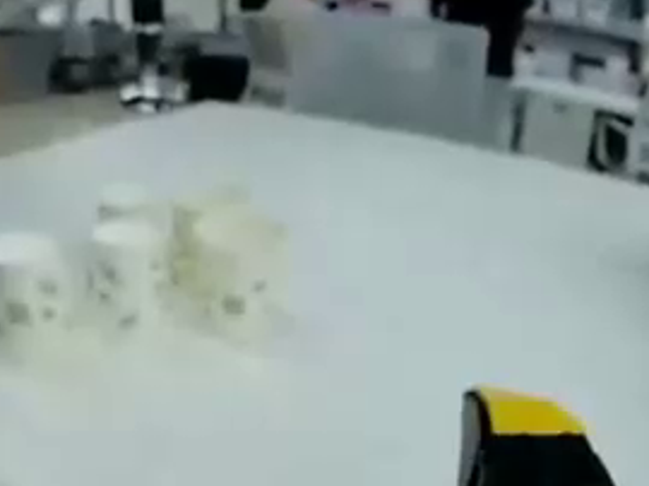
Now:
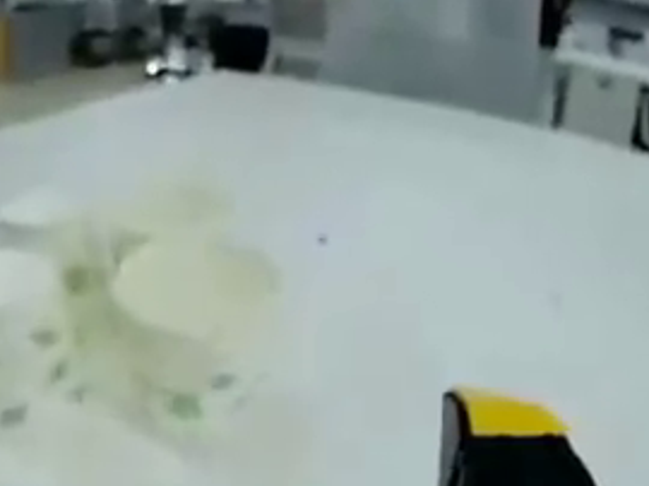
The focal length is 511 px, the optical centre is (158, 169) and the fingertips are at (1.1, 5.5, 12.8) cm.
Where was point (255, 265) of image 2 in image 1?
[255, 264]
